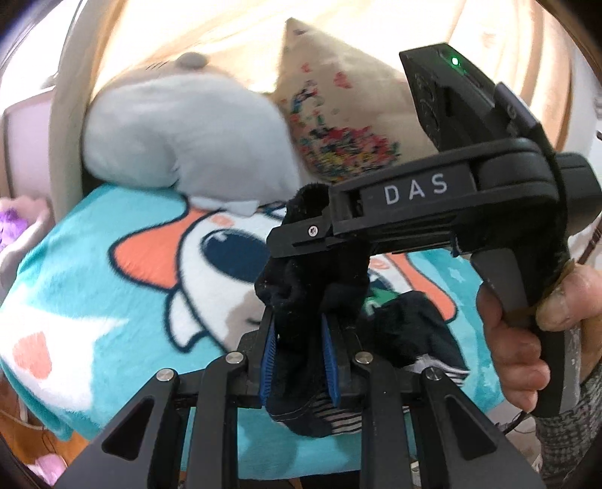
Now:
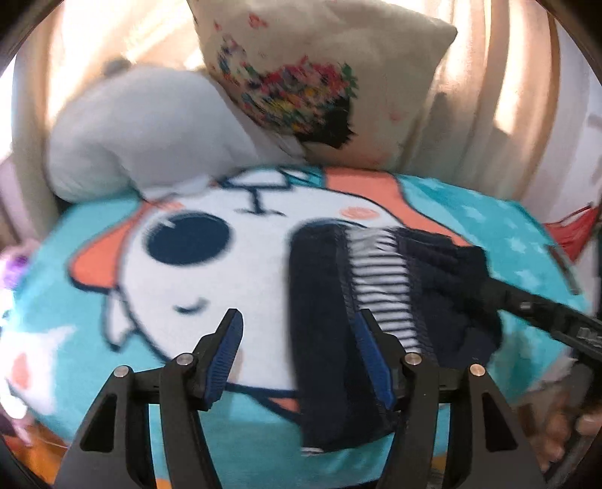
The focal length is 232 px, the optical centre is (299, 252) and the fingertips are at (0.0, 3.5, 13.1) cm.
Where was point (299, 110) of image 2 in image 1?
[346, 167]
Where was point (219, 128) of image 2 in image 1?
[280, 162]
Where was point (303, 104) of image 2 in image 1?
[352, 164]
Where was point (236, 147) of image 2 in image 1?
[287, 183]
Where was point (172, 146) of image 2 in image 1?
[239, 166]
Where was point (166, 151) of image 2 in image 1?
[231, 168]
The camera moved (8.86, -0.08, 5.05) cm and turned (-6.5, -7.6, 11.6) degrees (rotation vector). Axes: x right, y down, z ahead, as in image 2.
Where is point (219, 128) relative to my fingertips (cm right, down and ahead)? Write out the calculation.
Match in image 1: (280, 162)
Lens distortion: too large to triangulate
Depth: about 26.2 cm
Right of the camera: about -10.5 cm
Down from the camera: about -16.5 cm
From the fingertips = (right, down, depth) - fingertips = (-10.5, -16.5, 26.2) - (0.0, 3.5, 13.1) = (-10.5, -20.0, 13.1) cm
Between the fingers? no
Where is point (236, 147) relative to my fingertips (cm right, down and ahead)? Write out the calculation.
Match in image 1: (287, 183)
Lens distortion: too large to triangulate
Depth: about 29.0 cm
Right of the camera: about -8.7 cm
Down from the camera: about -14.6 cm
From the fingertips = (right, down, depth) - fingertips = (-8.7, -14.6, 29.0) - (0.0, 3.5, 13.1) = (-8.7, -18.1, 15.9) cm
Between the fingers? no
